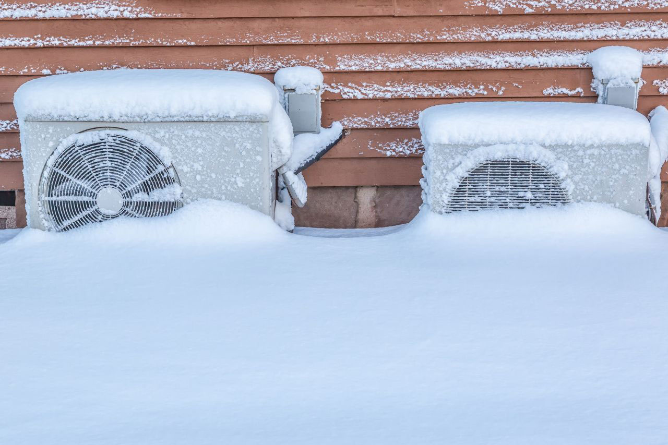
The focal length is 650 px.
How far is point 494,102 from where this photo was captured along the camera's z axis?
12.0 ft

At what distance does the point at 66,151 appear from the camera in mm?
3273

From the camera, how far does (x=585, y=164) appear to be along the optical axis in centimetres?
333

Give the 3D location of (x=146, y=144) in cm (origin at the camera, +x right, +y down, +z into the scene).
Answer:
(-94, -39, 326)

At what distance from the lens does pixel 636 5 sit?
3.98 meters

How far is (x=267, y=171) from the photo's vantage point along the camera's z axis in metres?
3.37

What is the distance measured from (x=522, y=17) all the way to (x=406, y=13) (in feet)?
2.35

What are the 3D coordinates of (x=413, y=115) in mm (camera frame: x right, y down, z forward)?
(507, -682, 4160)

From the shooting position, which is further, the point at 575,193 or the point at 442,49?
the point at 442,49

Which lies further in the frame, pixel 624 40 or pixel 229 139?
pixel 624 40

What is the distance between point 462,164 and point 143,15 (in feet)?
7.09

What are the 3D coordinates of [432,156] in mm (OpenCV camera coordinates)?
(510, -339, 3365)

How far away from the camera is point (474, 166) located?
3.31 m

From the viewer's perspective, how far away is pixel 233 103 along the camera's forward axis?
10.7 feet

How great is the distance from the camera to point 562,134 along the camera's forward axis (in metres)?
3.30

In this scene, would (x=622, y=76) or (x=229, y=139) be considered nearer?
(x=229, y=139)

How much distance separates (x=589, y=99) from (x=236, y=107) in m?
2.31

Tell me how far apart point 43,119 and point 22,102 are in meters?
0.15

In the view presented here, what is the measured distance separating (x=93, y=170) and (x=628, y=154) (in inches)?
107

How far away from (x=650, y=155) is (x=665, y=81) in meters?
0.85

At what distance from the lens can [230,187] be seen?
336cm
